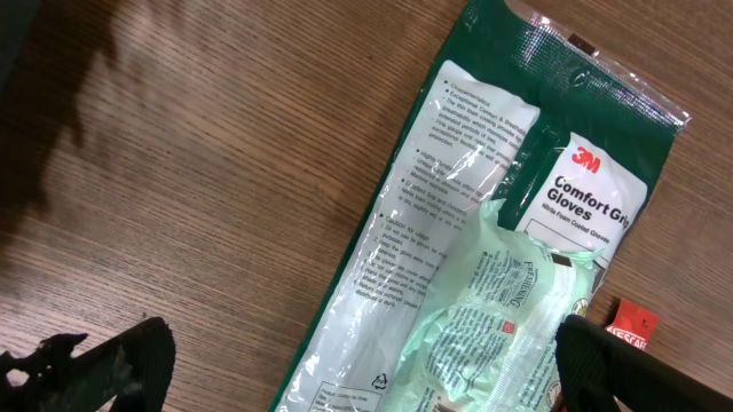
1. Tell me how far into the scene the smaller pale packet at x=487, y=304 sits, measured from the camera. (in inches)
Approximately 5.9 inches.
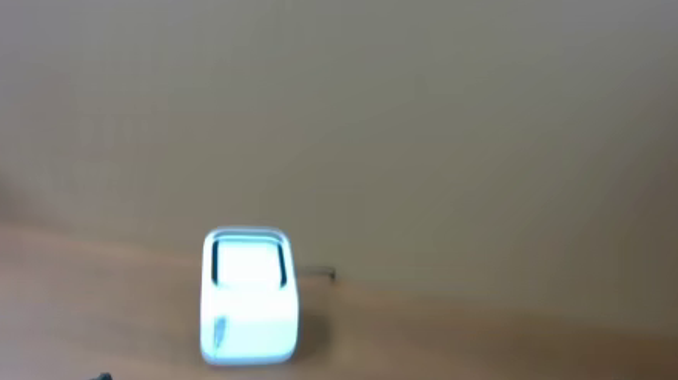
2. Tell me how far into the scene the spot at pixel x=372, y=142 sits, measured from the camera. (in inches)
Approximately 23.4 inches.
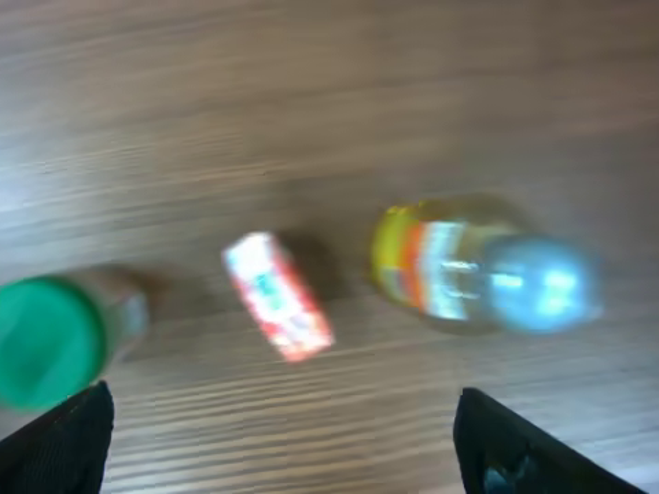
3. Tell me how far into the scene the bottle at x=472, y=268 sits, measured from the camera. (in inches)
Approximately 6.2 inches.
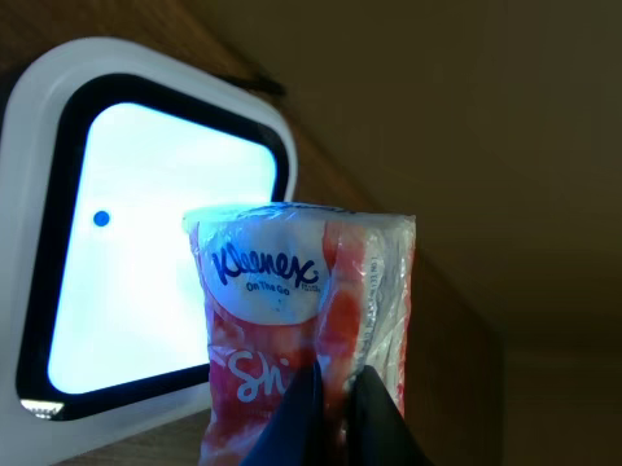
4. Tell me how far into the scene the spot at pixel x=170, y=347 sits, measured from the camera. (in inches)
Approximately 5.0 inches.
